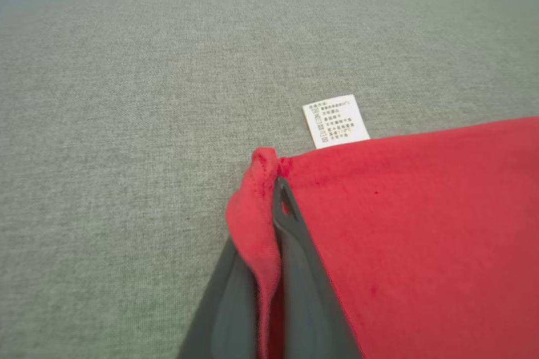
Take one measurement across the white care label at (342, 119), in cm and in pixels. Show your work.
Physical size ≈ 2.7 cm
Endpoints: (308, 128), (361, 115)
Apparent size = √((361 - 308)² + (128 - 115)²) = 55 px
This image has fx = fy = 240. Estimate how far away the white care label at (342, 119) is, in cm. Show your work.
Distance = focal length · physical size / apparent size = 240 · 2.7 / 55 = 11.8 cm
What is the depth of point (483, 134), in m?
0.112
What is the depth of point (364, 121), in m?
0.118
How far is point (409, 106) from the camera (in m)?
0.124
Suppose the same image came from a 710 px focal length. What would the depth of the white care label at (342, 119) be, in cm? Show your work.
Distance = focal length · physical size / apparent size = 710 · 2.7 / 55 = 34.9 cm
